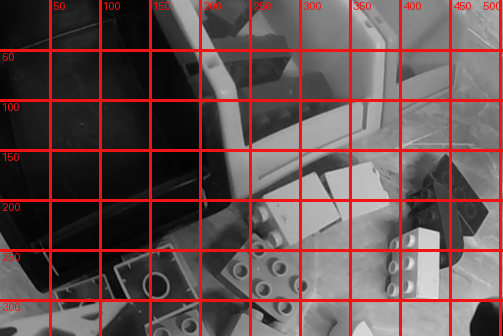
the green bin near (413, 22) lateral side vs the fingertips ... right
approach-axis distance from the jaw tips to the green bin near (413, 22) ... 11.8 inches
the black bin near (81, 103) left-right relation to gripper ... left
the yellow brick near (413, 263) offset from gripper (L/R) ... 2.6 inches right
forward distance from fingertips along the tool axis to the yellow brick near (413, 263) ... 4.5 inches
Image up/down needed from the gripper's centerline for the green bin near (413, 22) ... up
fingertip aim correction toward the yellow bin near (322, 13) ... 0.3 inches right / 1.5 inches up
